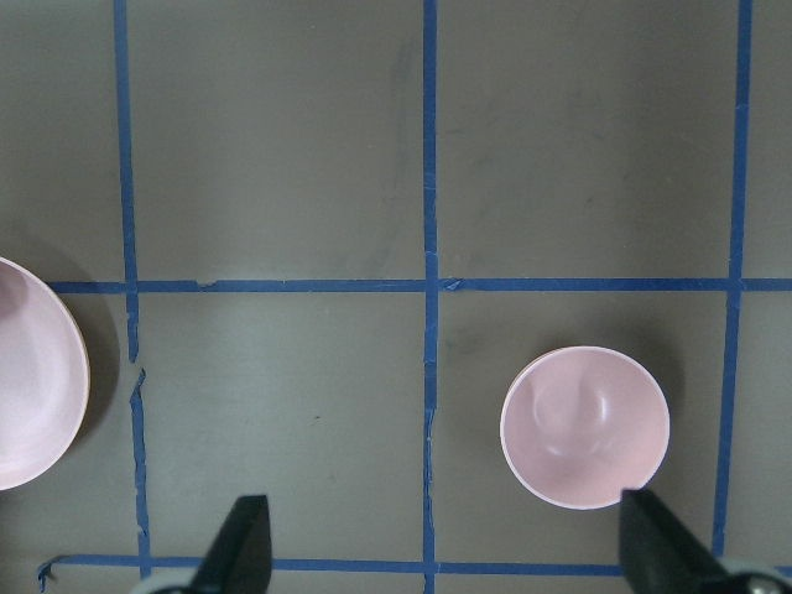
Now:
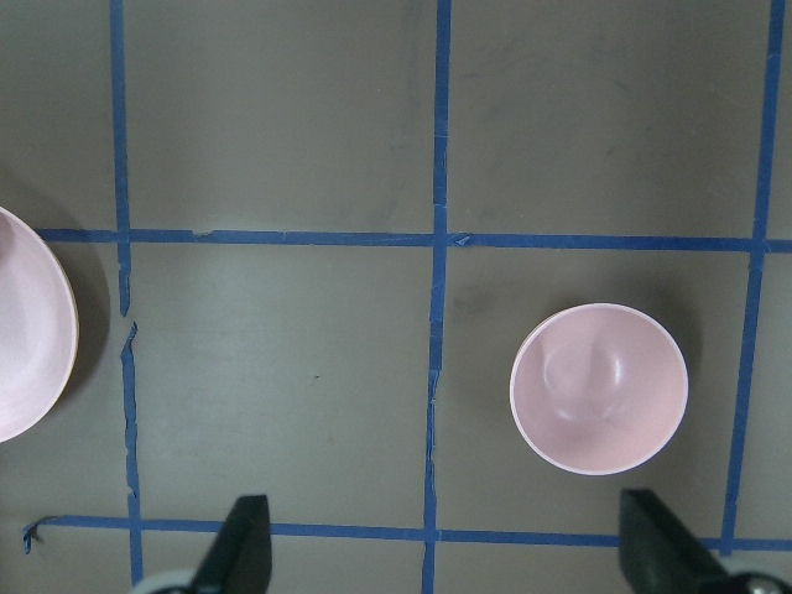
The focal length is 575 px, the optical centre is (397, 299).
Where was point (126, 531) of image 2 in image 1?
[137, 568]
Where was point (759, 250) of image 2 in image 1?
[735, 289]
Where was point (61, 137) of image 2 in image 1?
[72, 196]
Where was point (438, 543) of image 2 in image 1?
[437, 576]
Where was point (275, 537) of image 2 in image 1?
[279, 571]
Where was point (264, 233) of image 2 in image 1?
[264, 282]
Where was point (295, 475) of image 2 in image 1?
[298, 512]
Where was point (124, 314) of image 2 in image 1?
[132, 361]
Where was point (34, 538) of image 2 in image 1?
[48, 577]
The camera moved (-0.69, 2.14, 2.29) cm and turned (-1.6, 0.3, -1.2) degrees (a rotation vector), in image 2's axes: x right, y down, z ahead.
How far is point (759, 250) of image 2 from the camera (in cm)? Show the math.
Match in image 1: (735, 289)
Lens distortion: small
With the camera's turn undone = (735, 289) rotated by (1.6, -0.3, 1.2) degrees = (731, 280)
Parallax in y = 280 - 250 = 30 px
Pixels from centre = 280 - 299 = -19 px
Depth = (focal length * move down - pixels from centre * move ahead) / parallax = (575 * 2.14 - (-19) * 2.29) / 30 = (1230.5 - (-43.51)) / 30 = 1274.01 / 30 = 42.5 cm
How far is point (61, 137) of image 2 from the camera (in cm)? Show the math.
Match in image 1: (72, 196)
Lens distortion: small
With the camera's turn undone = (72, 196) rotated by (1.6, -0.3, 1.2) degrees = (69, 172)
Parallax in y = 172 - 137 = 35 px
Pixels from centre = 172 - 299 = -127 px
Depth = (focal length * move down - pixels from centre * move ahead) / parallax = (575 * 2.14 - (-127) * 2.29) / 35 = (1230.5 - (-290.83)) / 35 = 1521.33 / 35 = 43.5 cm
